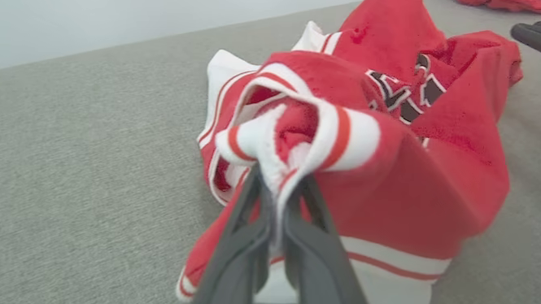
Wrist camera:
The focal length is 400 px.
Query: Find which of pixel (130, 136) and pixel (150, 284) lies farther from the camera.
Result: pixel (130, 136)
Query: Say the depth of pixel (103, 247).
Result: around 0.228 metres
Query: Nearer to camera: pixel (148, 291), or pixel (112, 38)?
Result: pixel (148, 291)
Query: Pixel (508, 97) is how far from the camera?
Result: around 0.358 metres
Query: Pixel (289, 28) is how far from the camera?
Result: around 0.473 metres
Query: Give the 3D distance separating pixel (150, 284) and pixel (130, 136).
Result: around 0.128 metres
Query: Measure pixel (103, 247) to pixel (508, 97), straight line.
Result: around 0.358 metres
